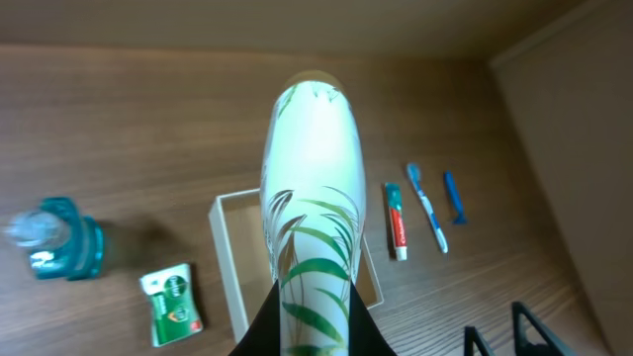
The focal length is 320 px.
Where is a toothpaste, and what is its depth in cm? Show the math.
Location: (394, 198)
Edges: (391, 183), (403, 260)
Apparent size = √((403 - 391)² + (260 - 183)²) = 78 px
True size ≈ 14.4 cm
Distance from the camera = focal length × true size / apparent size = 320 × 14.4 / 78 = 59.1 cm
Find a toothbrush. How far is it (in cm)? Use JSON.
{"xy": [413, 172], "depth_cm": 64.8}
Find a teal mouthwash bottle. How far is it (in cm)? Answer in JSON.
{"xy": [57, 235], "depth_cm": 26.3}
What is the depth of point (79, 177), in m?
0.426
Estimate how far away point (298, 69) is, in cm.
62.3
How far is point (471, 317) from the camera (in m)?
0.606
